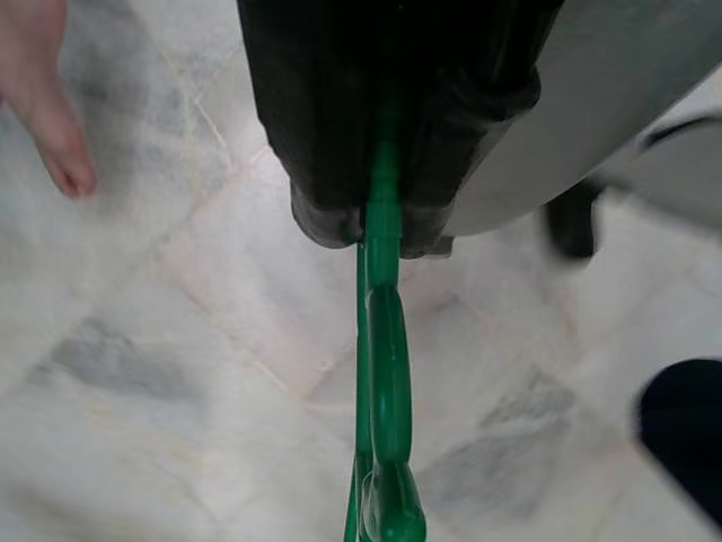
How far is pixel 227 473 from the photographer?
1.927 ft

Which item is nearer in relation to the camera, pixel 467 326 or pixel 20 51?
pixel 20 51

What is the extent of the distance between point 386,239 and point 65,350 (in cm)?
65.4

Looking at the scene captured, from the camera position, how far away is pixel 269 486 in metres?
0.590

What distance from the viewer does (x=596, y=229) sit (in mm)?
595

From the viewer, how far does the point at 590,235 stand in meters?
0.583

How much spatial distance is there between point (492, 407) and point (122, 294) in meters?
0.515

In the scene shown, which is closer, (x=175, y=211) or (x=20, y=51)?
(x=20, y=51)

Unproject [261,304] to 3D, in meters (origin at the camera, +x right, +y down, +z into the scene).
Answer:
(-0.132, 0.034, 0.588)

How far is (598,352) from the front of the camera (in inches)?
24.47

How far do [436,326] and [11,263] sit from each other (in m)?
0.560

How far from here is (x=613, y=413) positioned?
62.4cm

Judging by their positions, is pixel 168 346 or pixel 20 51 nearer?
pixel 20 51

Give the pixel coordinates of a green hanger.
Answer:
[382,374]

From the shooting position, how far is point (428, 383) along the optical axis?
60.3 centimetres

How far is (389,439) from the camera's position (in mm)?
63

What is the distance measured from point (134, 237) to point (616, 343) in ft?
2.192

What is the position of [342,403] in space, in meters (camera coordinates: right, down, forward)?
(-0.026, 0.167, 0.596)
